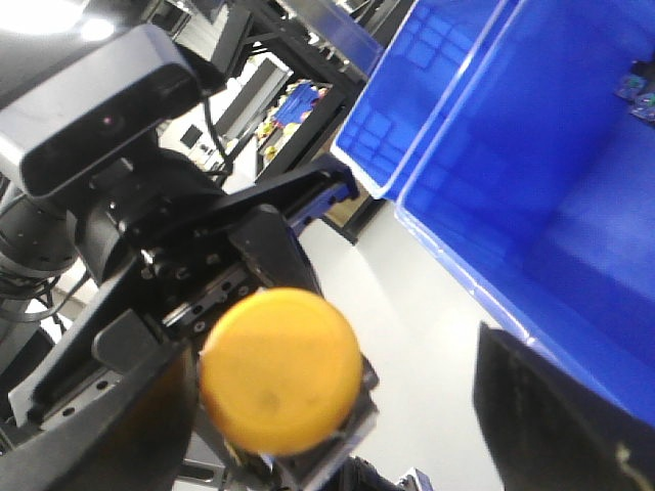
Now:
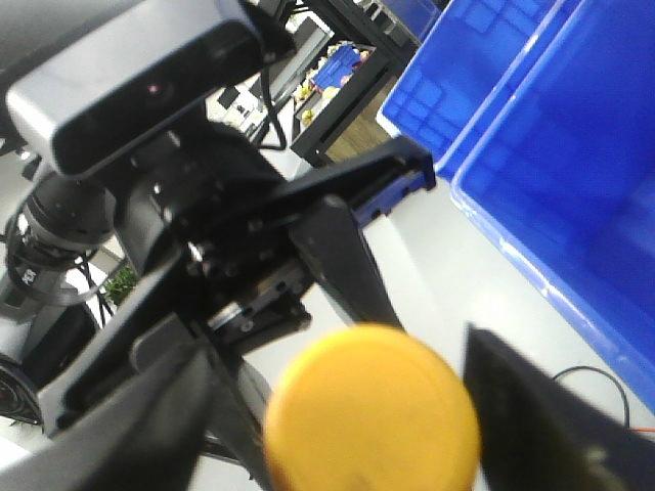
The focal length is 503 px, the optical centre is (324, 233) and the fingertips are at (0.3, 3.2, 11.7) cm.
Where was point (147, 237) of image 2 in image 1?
[105, 248]
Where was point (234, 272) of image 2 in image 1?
[184, 275]
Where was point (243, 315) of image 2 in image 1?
[192, 312]
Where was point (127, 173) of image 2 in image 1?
[86, 196]
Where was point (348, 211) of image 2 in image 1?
[280, 217]
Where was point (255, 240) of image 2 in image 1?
[201, 246]
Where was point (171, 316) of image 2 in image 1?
[127, 311]
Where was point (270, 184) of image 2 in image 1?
[213, 198]
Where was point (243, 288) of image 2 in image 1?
[192, 291]
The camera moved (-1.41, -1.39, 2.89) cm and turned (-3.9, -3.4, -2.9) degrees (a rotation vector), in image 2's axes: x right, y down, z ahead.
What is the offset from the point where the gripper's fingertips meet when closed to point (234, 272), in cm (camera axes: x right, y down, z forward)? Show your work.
In image 1: (184, 275)
Lens distortion: small
Corrected for the turn = (184, 275) rotated by (3.9, 3.4, 2.9) degrees = (215, 234)
Shift in y = 234 - 272 = -38 px
Pixels from centre = 234 - 233 = 1 px
Depth = (focal length × move down - pixels from centre × move ahead) / shift = (503 × (-1.39) - 1 × 2.89) / (-38) = (-699.17 - 2.89) / (-38) = -702.06 / (-38) = 18.5 cm
Right of the camera = (x - centre x) × depth / focal length = (234 - 324) × 18.5 / 503 = -3.3 cm
Down from the camera = (y - centre y) × depth / focal length = (272 - 233) × 18.5 / 503 = 1.4 cm
From the fingertips = (right, down, depth) - fingertips = (-3.3, 1.4, 18.5) - (0.3, 3.2, 11.7) = (-3.6, -1.8, 6.8) cm
Between the fingers? no
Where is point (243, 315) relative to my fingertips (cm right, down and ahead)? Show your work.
In image 1: (192, 312)
Lens distortion: small
Corrected for the turn = (192, 312) rotated by (3.9, 3.4, 2.9) degrees = (221, 271)
Shift in y = 271 - 315 = -44 px
Pixels from centre = 271 - 233 = 38 px
Depth = (focal length × move down - pixels from centre × move ahead) / shift = (503 × (-1.39) - 38 × 2.89) / (-44) = (-699.17 - 109.82) / (-44) = -808.99 / (-44) = 18.4 cm
Right of the camera = (x - centre x) × depth / focal length = (243 - 324) × 18.4 / 503 = -3.0 cm
Down from the camera = (y - centre y) × depth / focal length = (315 - 233) × 18.4 / 503 = 3.0 cm
From the fingertips = (right, down, depth) - fingertips = (-3.0, 3.0, 18.4) - (0.3, 3.2, 11.7) = (-3.3, -0.2, 6.7) cm
Between the fingers? no
